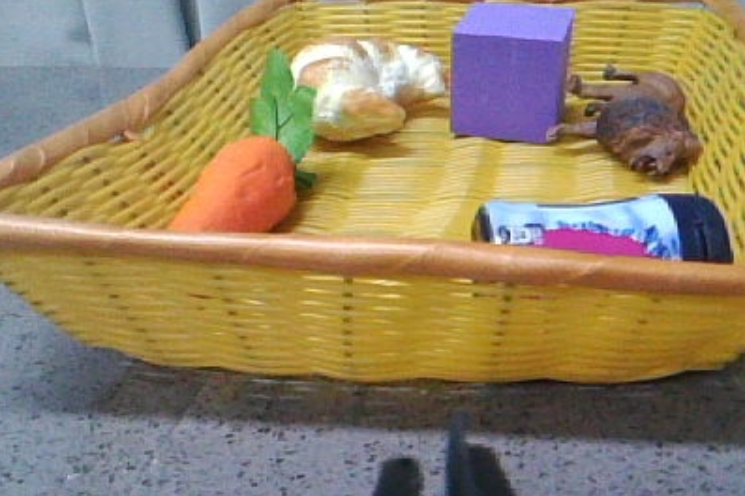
est. distance the yellow basket at [374, 284] to the purple block at [511, 47] (inches):
11
camera range to the toy carrot at [244, 190] (inches):
15
